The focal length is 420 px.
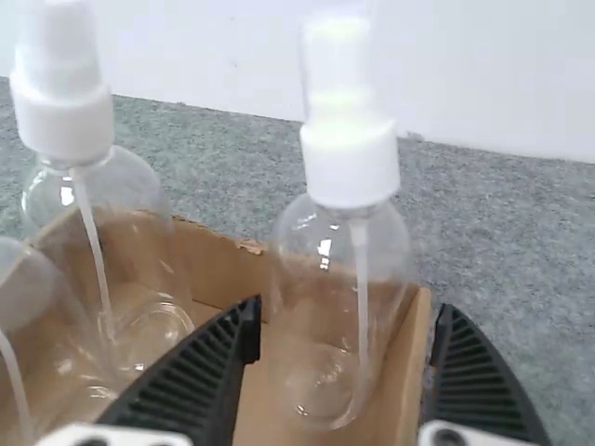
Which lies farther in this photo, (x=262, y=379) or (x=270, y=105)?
(x=270, y=105)

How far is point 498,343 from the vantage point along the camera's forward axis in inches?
7.90

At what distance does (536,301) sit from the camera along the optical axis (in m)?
0.22

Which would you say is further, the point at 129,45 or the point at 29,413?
the point at 129,45

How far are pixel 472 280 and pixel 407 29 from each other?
17.2 cm

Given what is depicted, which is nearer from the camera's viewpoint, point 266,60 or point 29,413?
point 29,413

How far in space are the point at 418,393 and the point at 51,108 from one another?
0.13 meters

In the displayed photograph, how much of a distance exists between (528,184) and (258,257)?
21.7 cm

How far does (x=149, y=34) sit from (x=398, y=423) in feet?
1.07

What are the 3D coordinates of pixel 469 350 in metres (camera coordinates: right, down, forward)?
(0.040, 0.031, 0.102)

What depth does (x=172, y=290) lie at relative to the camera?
19.9 centimetres

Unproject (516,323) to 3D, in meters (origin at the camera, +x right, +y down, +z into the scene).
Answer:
(0.105, 0.050, 0.209)

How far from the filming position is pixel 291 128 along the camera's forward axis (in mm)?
337

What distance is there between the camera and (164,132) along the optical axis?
1.070 feet

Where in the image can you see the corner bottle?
(339, 260)

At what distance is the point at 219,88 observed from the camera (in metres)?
0.34

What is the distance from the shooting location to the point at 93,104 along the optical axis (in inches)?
4.24

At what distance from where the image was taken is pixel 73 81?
10.0cm
